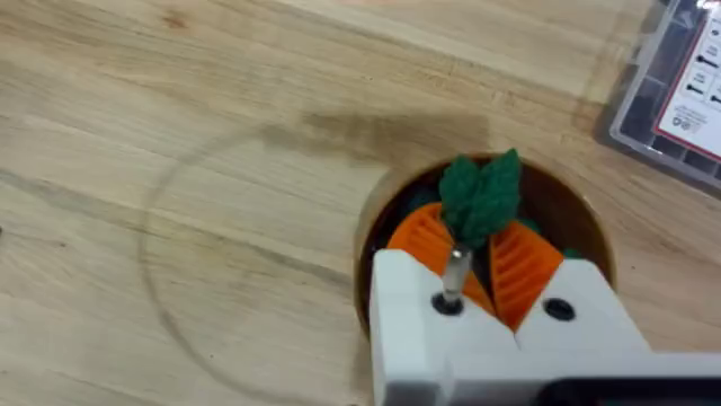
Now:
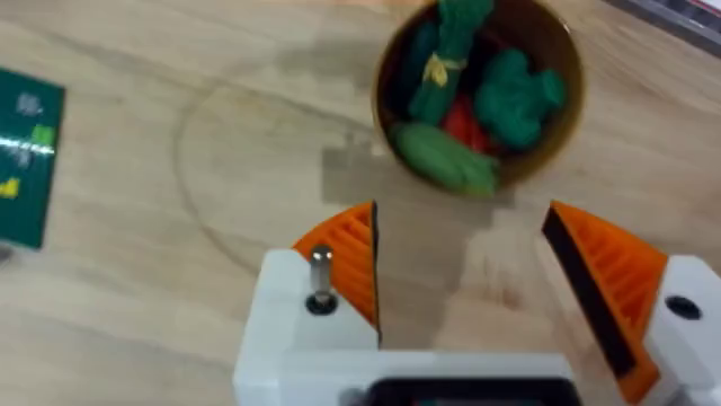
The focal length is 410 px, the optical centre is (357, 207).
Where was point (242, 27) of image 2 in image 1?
[211, 168]
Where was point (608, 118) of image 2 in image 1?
[630, 277]
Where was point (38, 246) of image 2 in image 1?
out of view
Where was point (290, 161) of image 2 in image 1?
[257, 318]
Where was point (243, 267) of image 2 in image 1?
out of view
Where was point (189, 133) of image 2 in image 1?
[141, 283]
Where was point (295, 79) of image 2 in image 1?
[268, 225]
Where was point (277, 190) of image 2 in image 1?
[240, 351]
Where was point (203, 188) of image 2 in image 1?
[151, 348]
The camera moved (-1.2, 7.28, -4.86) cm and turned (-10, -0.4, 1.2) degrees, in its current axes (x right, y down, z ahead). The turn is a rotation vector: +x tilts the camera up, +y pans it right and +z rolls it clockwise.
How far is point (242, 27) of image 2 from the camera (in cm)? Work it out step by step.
Same point in image 1: (211, 168)
Lens distortion: small
Without the rotation = (211, 168) rotated by (10, 0.4, -1.2) degrees = (208, 97)
Shift in y = 97 - 27 = 70 px
Pixels from centre = 97 - 207 = -110 px
Depth = (focal length * move down - pixels from centre * move ahead) / shift = (410 * 7.28 - (-110) * (-4.86)) / 70 = (2984.8 - 534.6) / 70 = 2450.2 / 70 = 35.0 cm
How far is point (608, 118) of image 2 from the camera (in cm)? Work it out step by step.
Same point in image 1: (630, 277)
Lens distortion: small
Without the rotation = (630, 277) rotated by (10, 0.4, -1.2) degrees = (631, 199)
Shift in y = 199 - 118 = 81 px
Pixels from centre = 199 - 207 = -8 px
Depth = (focal length * move down - pixels from centre * move ahead) / shift = (410 * 7.28 - (-8) * (-4.86)) / 81 = (2984.8 - 38.88) / 81 = 2945.92 / 81 = 36.4 cm
